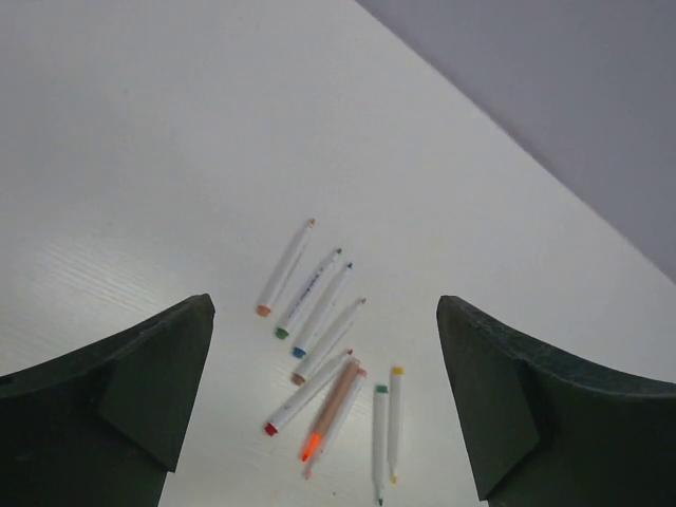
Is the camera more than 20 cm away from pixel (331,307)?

Yes

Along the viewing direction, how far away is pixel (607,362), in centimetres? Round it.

59 cm

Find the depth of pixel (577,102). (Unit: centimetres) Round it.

51 cm

